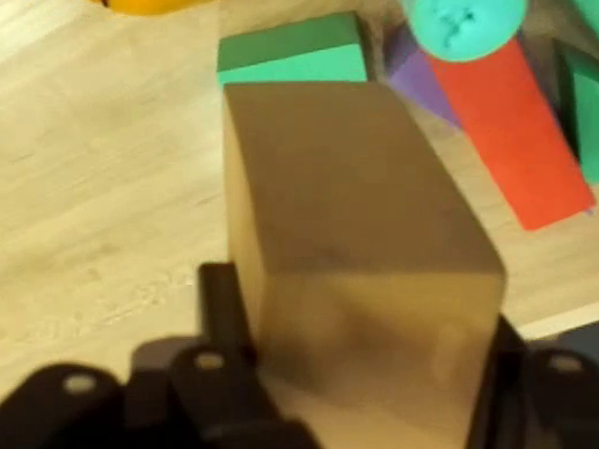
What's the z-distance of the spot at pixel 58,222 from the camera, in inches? Approx. 21.5 inches
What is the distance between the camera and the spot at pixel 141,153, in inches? Approx. 20.2 inches
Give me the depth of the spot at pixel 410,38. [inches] Approx. 17.3 inches
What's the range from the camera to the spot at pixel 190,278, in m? Approx. 0.580 meters
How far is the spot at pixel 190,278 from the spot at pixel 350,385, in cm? Approx. 45.4 centimeters
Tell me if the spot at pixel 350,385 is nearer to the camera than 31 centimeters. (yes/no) Yes
